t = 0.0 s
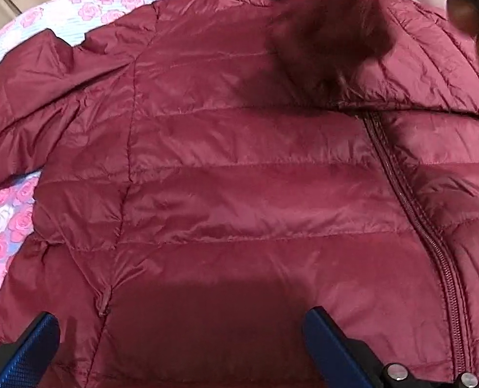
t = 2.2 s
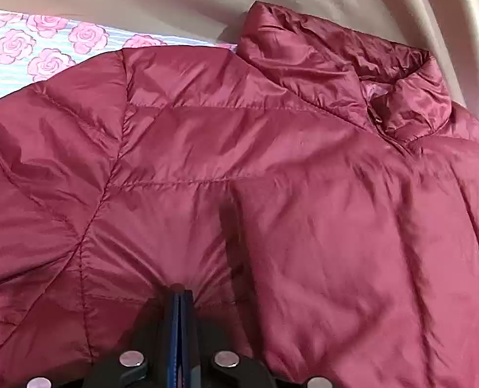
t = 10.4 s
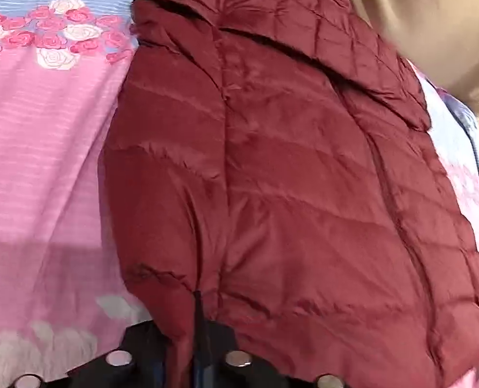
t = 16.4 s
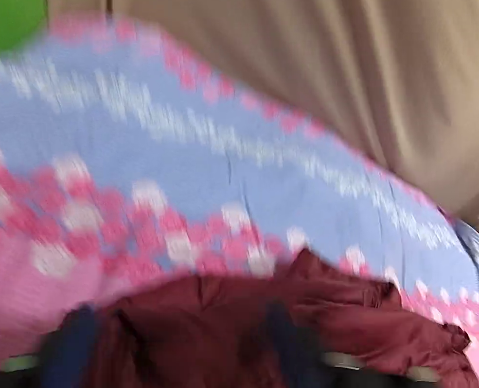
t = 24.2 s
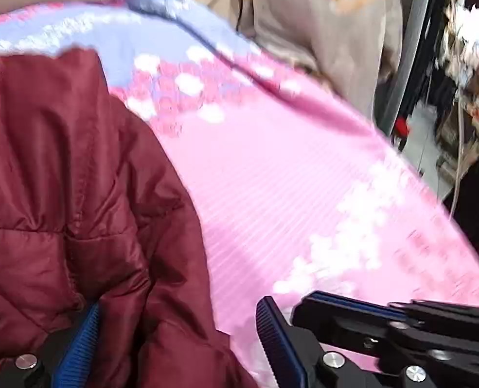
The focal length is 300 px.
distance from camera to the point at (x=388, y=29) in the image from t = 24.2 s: 0.47m
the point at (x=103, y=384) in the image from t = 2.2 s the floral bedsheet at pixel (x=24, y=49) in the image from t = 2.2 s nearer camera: The point at (x=103, y=384) in the image from t = 2.2 s
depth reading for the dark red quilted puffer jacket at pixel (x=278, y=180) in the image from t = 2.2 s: 0.15m
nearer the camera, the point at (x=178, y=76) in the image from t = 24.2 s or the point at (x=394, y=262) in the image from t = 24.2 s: The point at (x=394, y=262) in the image from t = 24.2 s
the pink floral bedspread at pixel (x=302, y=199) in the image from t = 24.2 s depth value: 0.28m
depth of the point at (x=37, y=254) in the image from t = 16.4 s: 0.20m
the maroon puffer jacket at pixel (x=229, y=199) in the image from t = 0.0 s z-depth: 0.16m
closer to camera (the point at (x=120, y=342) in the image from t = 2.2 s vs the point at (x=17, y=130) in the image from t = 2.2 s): The point at (x=120, y=342) in the image from t = 2.2 s
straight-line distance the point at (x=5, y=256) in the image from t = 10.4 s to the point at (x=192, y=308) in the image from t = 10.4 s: 0.09m
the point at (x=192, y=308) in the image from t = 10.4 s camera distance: 0.09m
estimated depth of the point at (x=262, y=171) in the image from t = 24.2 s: 0.29m
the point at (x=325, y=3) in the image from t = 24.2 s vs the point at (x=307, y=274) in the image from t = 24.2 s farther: The point at (x=325, y=3) in the image from t = 24.2 s
